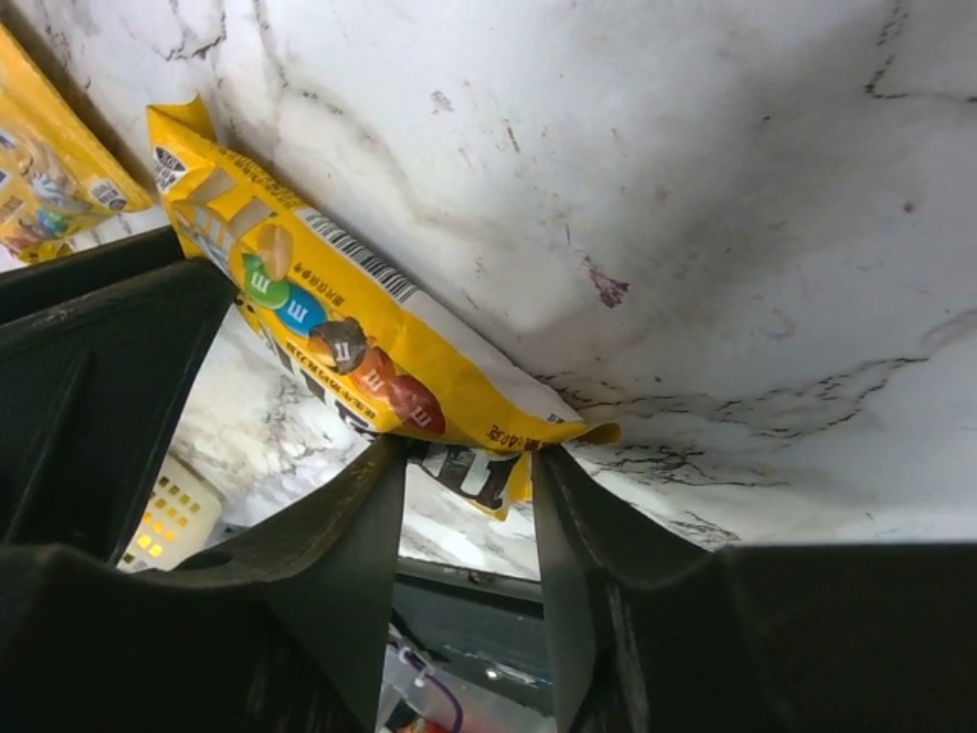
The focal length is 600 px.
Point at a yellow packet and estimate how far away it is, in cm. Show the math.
Location: (371, 342)
Endpoints: (156, 164), (527, 470)
Span in the image = √((527 − 156)² + (470 − 164)²) = 481 px
True span ≈ 10.9 cm
Distance from the camera = focal length × true span ÷ span in the image = 600 × 10.9 ÷ 481 = 13.6 cm
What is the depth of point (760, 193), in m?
0.081
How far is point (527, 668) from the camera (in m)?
0.329
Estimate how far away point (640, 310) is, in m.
0.108
